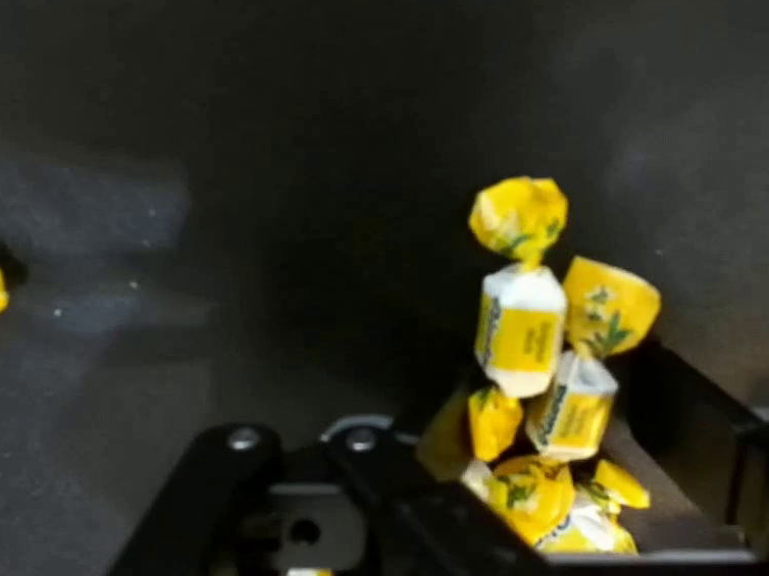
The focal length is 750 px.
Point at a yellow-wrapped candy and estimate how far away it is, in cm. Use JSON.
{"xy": [615, 301], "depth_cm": 14.7}
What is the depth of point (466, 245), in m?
0.152
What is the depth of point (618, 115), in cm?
14.7
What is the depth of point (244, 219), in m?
0.145
